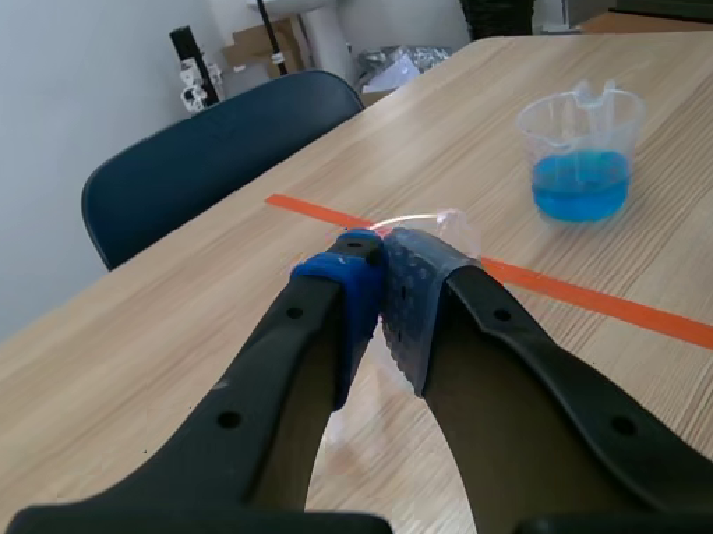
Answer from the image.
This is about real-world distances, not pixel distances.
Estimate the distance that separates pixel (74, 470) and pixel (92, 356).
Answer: 132 mm
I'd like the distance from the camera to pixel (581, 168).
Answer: 429 mm
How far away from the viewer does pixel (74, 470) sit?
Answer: 393 mm
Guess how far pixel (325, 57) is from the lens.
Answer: 2486 mm
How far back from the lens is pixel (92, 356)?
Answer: 500 mm
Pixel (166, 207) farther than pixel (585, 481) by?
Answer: 653 mm
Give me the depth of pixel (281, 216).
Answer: 615 mm
